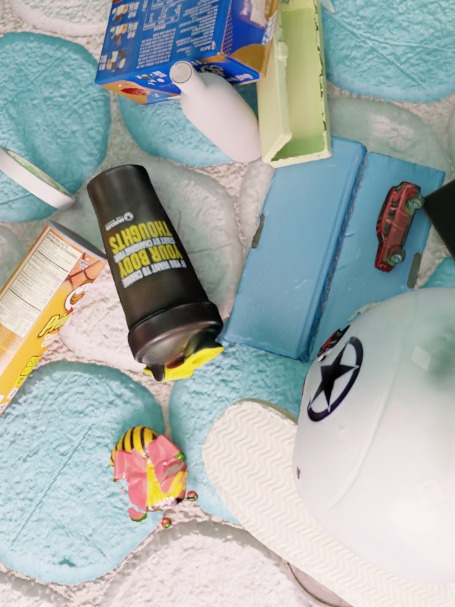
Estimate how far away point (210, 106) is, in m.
0.865
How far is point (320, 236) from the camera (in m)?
0.900
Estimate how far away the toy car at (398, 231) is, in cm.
89.3
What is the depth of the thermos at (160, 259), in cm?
93.4
